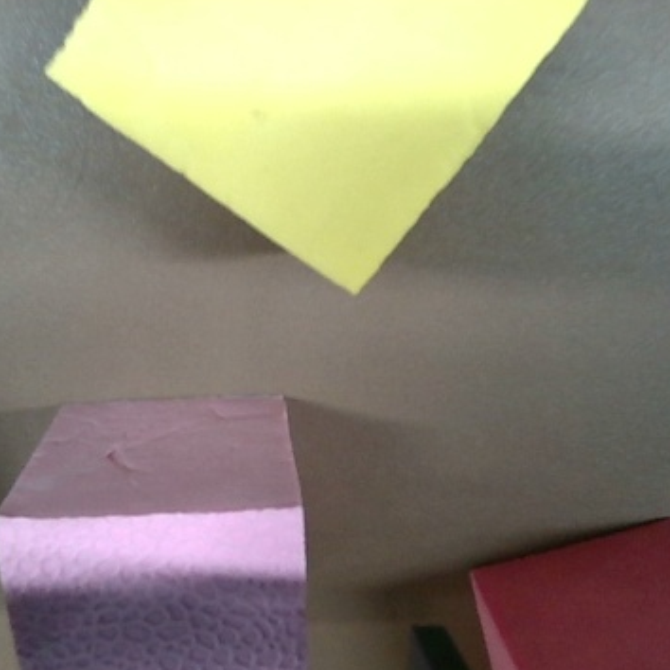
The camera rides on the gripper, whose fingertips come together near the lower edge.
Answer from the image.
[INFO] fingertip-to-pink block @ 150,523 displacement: 0.6 cm left, 3.9 cm up and 2.6 cm back
